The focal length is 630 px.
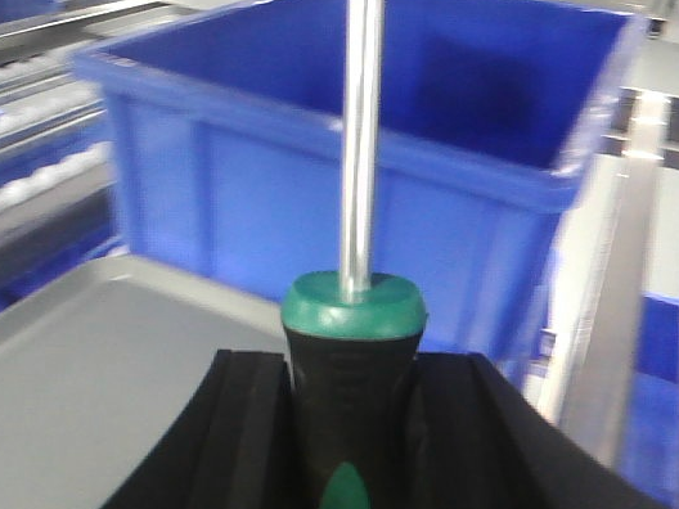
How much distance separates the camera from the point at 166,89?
0.406 metres

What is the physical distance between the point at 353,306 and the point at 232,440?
0.029 meters

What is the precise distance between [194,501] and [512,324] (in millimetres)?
345

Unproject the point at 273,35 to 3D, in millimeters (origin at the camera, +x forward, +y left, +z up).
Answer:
(641, 67, 223)

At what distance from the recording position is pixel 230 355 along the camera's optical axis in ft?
0.387

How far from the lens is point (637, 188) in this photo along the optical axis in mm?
657

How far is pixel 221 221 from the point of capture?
18.10 inches

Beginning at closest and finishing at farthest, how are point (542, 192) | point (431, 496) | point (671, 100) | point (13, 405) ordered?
point (431, 496) → point (542, 192) → point (13, 405) → point (671, 100)

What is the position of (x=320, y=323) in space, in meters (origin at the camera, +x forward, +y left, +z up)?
(0.107, 0.003, -0.012)

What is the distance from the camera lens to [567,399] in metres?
0.416

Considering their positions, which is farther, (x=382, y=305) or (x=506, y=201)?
(x=506, y=201)

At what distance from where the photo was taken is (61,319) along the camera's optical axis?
1.518 feet

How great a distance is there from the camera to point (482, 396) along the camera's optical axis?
10.5cm

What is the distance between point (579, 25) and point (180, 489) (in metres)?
0.731

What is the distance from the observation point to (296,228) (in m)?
0.429

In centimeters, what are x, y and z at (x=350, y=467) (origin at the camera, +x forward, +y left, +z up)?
(10.9, -0.2, -3.6)

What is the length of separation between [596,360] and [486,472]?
38.0 cm

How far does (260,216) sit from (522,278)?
0.589 feet

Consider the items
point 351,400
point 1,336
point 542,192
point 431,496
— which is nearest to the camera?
point 431,496

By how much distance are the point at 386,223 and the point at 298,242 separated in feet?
0.235

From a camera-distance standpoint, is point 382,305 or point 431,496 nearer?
point 431,496

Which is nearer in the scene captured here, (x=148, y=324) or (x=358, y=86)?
(x=358, y=86)

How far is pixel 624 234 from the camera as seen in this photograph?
579mm
